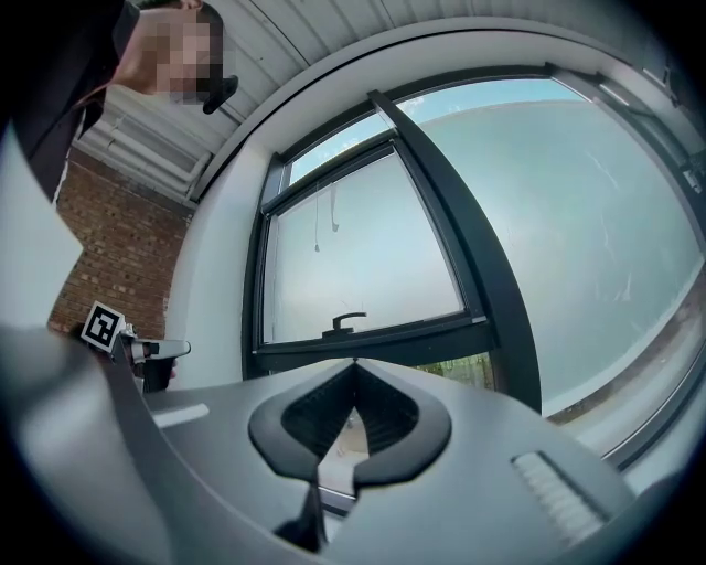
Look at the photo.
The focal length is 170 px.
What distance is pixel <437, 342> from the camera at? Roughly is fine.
0.35 meters

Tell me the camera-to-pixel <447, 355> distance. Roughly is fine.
0.33 meters

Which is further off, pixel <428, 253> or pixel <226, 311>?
pixel <226, 311>

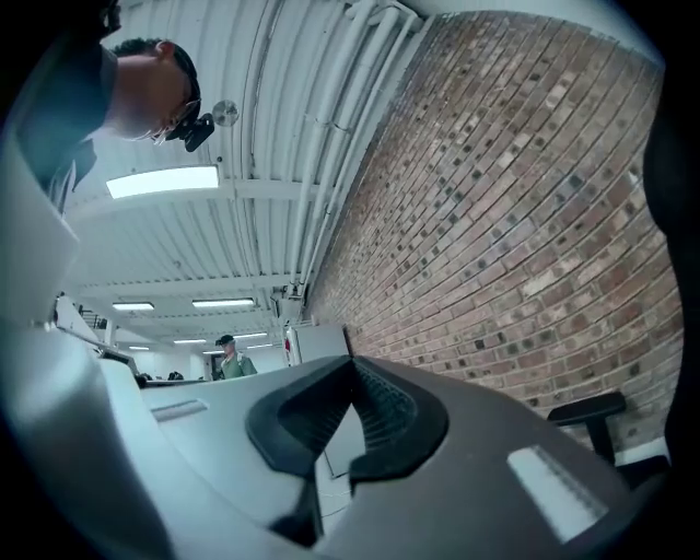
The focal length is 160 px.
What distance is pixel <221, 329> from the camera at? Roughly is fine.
3.63 meters

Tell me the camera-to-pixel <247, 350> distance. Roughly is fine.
3.46 meters

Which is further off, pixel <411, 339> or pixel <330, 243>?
pixel <330, 243>

